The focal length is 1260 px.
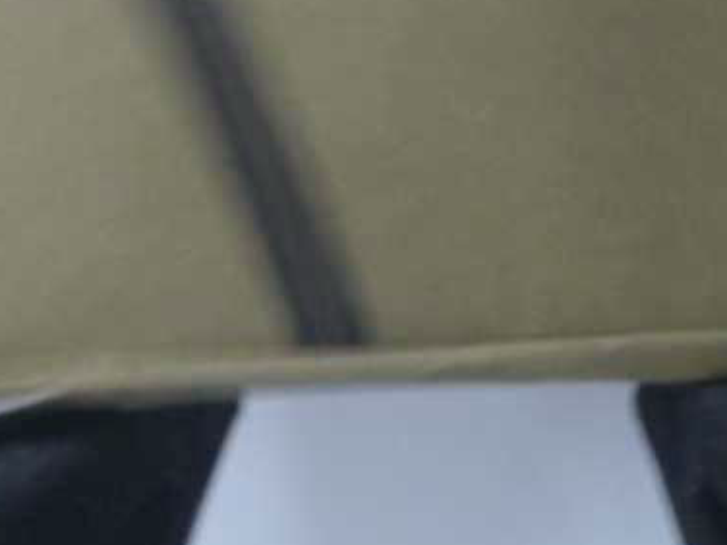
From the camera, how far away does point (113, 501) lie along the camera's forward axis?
0.380 ft

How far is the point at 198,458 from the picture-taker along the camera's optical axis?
0.14 metres

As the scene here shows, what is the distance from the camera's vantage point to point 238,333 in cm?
11.8

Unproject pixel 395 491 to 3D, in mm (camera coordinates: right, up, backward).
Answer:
(7, -48, -274)

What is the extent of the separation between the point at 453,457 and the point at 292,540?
39 mm

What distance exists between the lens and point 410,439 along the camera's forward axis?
0.898 feet

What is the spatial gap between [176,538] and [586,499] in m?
0.16

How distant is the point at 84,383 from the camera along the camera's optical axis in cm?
11.6

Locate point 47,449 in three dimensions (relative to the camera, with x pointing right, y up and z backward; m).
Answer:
(-0.027, -0.015, -0.107)

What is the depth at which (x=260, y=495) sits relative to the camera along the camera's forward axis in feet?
0.89

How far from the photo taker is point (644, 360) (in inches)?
4.73

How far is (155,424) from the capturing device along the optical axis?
0.13 m

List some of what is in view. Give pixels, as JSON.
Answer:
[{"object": "box", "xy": [459, 82]}]

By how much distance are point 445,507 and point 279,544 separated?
37 millimetres

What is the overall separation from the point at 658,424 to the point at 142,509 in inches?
2.35
